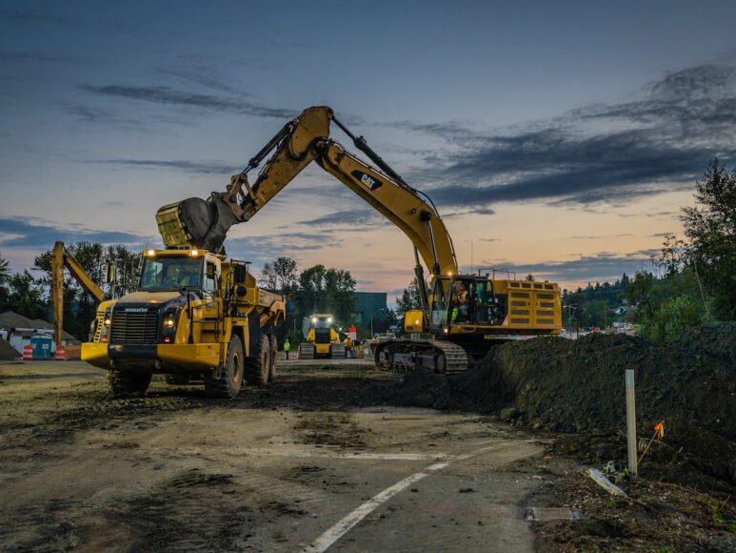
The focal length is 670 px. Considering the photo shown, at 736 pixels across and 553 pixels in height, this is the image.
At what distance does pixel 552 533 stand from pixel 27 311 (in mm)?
82225

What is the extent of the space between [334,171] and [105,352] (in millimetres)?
9493

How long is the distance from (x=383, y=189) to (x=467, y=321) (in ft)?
16.4

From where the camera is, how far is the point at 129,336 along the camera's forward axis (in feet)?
47.2

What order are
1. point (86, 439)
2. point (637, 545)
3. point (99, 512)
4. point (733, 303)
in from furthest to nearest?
point (733, 303), point (86, 439), point (99, 512), point (637, 545)

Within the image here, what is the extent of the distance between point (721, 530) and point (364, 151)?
661 inches

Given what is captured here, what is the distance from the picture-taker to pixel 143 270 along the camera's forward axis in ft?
52.2

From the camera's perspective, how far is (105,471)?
8302 mm

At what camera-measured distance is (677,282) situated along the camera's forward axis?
5197 cm

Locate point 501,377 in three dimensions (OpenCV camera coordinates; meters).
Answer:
(3.24, 2.44, 16.21)

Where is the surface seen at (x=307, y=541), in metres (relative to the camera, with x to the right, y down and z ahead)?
(-0.51, 2.24, 5.68)

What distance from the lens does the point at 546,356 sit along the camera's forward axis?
15231 mm

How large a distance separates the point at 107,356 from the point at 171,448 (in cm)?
541

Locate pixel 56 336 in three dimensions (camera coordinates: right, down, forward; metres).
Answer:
(-11.58, 2.21, 25.22)

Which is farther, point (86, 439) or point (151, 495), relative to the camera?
point (86, 439)

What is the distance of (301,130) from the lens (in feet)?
66.2

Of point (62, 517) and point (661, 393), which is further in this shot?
point (661, 393)

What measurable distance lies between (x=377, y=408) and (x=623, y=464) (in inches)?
298

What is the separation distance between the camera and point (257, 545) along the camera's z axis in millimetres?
5583

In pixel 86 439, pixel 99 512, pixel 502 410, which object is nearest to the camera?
pixel 99 512

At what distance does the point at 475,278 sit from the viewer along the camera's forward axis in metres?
21.4

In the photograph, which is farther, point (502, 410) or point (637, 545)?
point (502, 410)

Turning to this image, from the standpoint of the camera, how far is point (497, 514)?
6.46m
